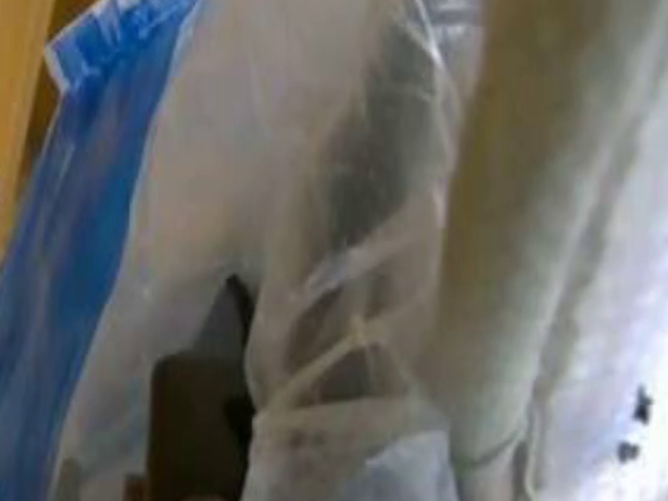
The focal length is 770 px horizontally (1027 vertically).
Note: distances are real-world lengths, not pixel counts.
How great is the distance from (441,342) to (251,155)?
4.8 cm

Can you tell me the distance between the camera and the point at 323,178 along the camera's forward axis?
0.118 metres

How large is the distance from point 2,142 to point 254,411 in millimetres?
344

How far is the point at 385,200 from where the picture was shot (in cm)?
11.9

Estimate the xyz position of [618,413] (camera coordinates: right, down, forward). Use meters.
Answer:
(0.038, 0.017, 0.111)

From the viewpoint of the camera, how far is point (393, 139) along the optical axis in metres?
0.118

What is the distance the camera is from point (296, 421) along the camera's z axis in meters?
0.107

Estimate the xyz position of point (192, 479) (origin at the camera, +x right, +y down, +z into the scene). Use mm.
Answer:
(-21, 26, 111)

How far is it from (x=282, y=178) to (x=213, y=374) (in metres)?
0.027

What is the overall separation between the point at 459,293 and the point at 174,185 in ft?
0.210

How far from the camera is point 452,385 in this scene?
0.102 m

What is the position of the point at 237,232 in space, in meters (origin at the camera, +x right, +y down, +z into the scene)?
(-0.018, -0.002, 0.135)

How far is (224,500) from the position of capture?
10.8 centimetres

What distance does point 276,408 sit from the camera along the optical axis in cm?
11.0

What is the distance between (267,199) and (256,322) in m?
0.019

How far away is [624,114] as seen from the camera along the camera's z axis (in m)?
0.085

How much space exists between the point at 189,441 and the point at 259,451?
0.014 metres

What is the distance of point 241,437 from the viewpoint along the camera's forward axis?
11.6cm
